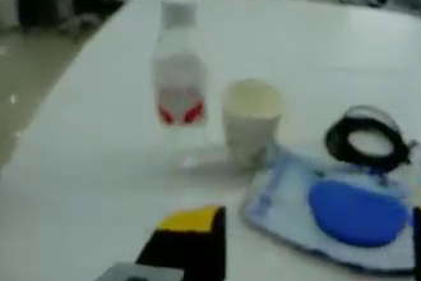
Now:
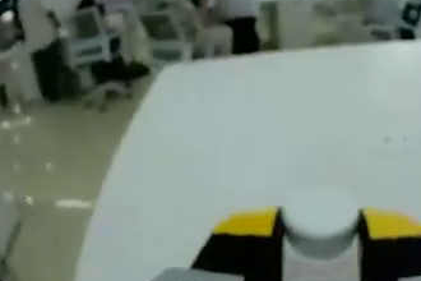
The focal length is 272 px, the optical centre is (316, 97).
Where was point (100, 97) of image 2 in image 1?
[75, 27]
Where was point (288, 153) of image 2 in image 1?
[215, 53]
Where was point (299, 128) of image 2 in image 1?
[230, 41]
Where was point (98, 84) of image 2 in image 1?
[76, 15]
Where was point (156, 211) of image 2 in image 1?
[108, 75]
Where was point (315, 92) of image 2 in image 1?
[255, 23]
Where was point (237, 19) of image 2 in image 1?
out of view
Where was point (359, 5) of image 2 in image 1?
out of view
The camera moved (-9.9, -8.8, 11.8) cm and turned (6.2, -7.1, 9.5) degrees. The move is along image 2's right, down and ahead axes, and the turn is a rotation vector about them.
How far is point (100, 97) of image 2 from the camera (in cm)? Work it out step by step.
In image 1: (75, 27)
Lens distortion: too large to triangulate
Depth: about 225.0 cm
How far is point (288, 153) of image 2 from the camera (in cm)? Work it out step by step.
In image 1: (215, 53)
Lens distortion: too large to triangulate
Depth: about 41.3 cm
